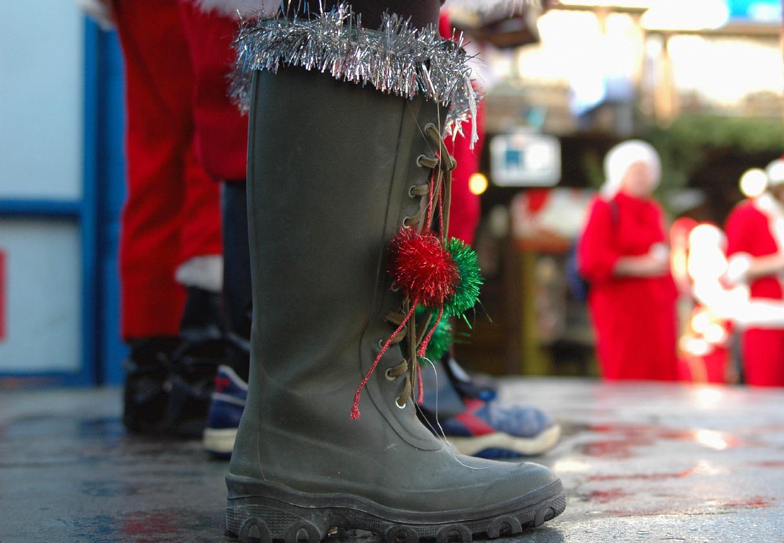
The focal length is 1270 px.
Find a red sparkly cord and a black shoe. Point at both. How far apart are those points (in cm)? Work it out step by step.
Red sparkly cord: pixel (378, 359), depth ≈ 111.9 cm
Black shoe: pixel (194, 364), depth ≈ 176.2 cm
Offset in the image plane ≈ 26.7 cm
Depth offset = 176.2 - 111.9 = 64.3 cm
Straight-line distance = √(offset in the image plane² + depth offset²) = √(26.7² + 64.3²) = 69.6 cm
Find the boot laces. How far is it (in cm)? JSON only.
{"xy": [408, 307], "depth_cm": 113.1}
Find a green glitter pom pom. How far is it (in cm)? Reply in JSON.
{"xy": [466, 280], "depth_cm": 112.6}
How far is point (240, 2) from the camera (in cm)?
128.4
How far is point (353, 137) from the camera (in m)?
1.108
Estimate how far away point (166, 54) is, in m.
1.863
